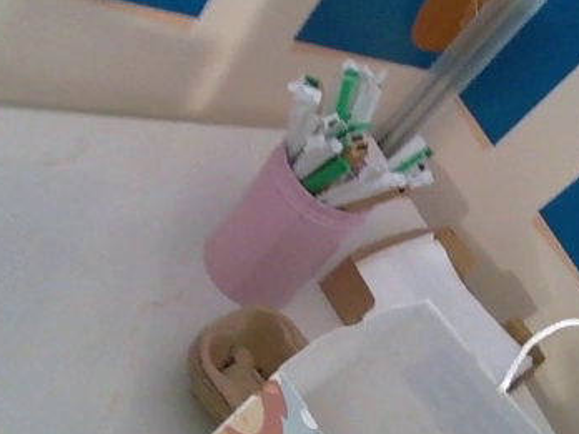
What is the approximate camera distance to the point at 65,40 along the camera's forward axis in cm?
63.3

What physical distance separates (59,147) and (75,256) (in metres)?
0.127

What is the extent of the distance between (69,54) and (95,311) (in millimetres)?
258

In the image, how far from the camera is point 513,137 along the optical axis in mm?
860

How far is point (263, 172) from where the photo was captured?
0.587m

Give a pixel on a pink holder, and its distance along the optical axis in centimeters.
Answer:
(275, 238), 57.9 centimeters

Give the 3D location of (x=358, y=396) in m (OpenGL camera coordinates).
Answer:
(0.041, -0.107, -0.386)

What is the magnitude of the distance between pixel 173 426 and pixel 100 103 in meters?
0.362

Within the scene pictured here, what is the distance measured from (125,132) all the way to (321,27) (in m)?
0.252

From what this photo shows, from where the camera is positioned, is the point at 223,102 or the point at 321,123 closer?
the point at 321,123

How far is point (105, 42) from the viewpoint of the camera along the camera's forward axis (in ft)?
2.143

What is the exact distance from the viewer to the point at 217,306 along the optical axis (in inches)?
24.46

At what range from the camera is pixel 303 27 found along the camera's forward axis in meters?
0.747

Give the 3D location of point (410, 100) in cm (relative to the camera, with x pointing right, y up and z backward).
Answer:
(17.7, 17.0, -95.5)

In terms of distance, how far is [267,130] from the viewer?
33.28 inches

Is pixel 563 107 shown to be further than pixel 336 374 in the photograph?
Yes

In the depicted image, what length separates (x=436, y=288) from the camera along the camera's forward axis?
776 mm

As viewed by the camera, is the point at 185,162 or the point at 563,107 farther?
the point at 563,107
